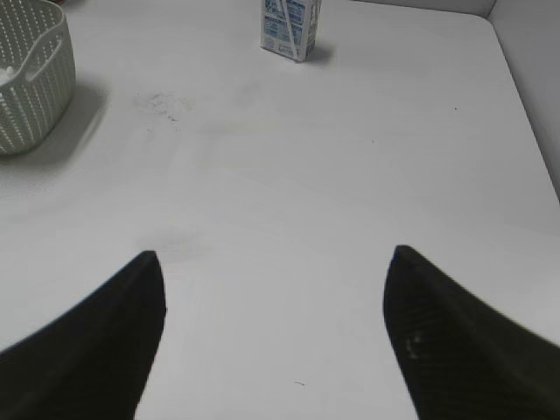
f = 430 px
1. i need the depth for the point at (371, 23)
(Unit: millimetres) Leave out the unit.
615
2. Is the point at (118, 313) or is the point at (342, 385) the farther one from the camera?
point at (342, 385)
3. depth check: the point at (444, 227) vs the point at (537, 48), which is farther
point at (537, 48)
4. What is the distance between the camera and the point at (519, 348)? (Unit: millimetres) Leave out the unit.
73
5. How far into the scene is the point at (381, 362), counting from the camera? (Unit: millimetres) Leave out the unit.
331
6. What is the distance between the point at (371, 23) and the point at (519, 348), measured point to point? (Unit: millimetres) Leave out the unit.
612
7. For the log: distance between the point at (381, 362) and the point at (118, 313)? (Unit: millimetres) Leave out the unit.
286
